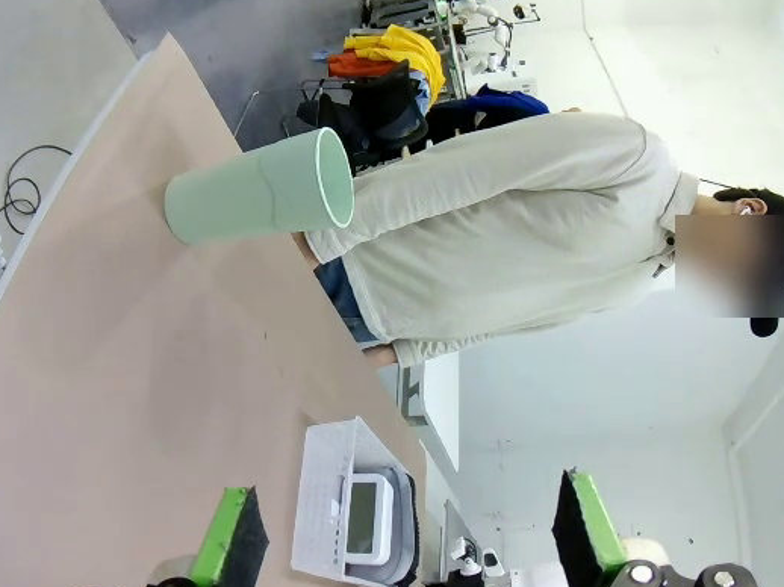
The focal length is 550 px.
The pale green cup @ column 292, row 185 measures 7.0 cm across.
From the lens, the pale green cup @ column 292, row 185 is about 42.3 cm away.
